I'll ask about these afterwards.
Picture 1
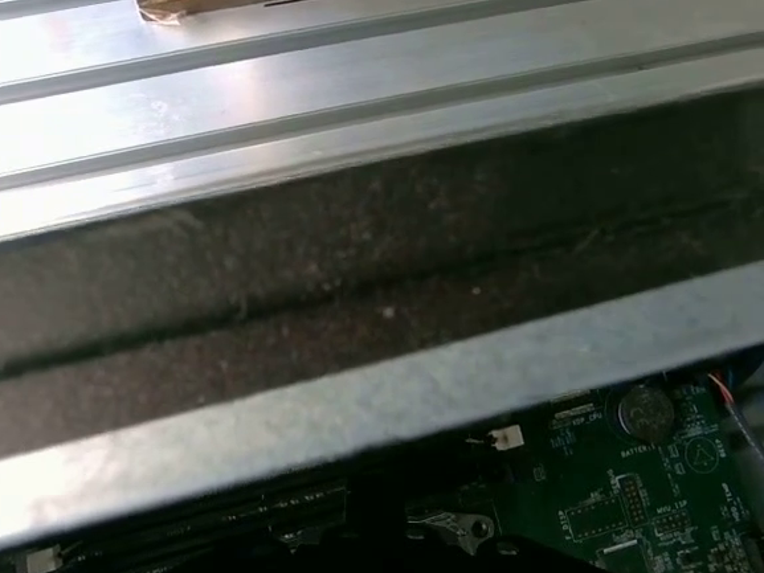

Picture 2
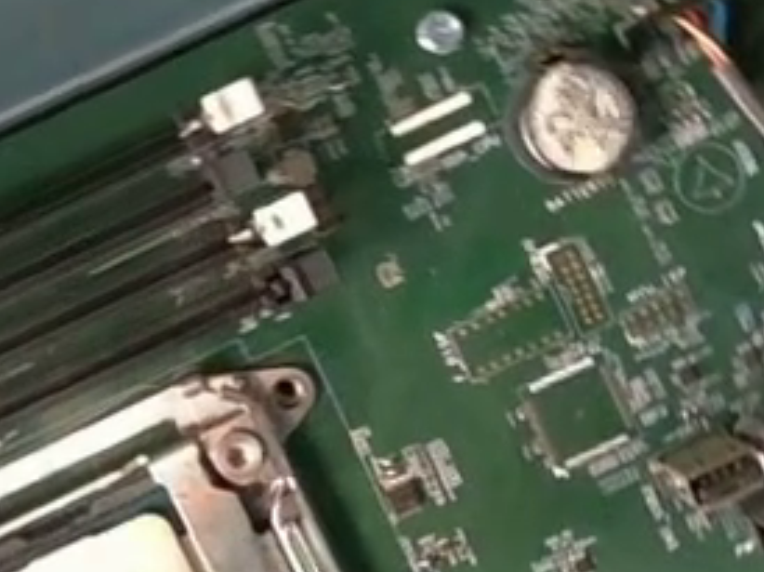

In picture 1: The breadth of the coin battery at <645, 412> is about two centimetres.
